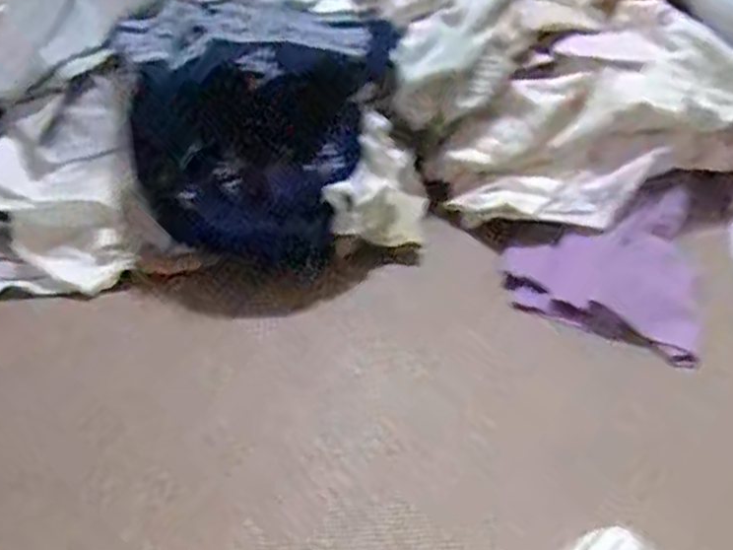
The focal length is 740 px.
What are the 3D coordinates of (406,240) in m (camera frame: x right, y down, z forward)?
(0.036, -0.031, 0.673)

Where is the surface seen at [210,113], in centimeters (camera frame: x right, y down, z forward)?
(-13.6, -14.0, 64.4)

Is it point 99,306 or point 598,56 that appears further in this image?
point 598,56

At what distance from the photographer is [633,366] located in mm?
569

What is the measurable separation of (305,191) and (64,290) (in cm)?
22.9

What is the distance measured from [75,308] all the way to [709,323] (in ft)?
1.711

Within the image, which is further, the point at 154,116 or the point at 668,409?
the point at 154,116

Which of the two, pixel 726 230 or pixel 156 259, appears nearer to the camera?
pixel 156 259

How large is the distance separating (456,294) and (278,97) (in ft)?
0.754

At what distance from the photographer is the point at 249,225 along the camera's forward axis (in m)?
0.655

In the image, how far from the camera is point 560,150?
0.712 meters

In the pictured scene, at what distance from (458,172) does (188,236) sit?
267mm

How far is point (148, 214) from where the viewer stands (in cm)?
66.7

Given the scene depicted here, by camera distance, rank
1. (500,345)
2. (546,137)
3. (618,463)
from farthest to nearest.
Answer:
(546,137), (500,345), (618,463)

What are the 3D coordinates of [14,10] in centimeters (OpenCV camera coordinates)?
(-37.4, -28.1, 77.8)

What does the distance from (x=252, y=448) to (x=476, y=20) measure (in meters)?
0.489

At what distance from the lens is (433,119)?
745 millimetres

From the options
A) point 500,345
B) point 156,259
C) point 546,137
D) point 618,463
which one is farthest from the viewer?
point 546,137

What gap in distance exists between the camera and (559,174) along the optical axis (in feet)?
2.320

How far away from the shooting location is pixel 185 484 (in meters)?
0.458

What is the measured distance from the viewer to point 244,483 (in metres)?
0.461

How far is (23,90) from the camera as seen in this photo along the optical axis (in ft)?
2.481

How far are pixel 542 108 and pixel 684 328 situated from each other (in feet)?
0.828
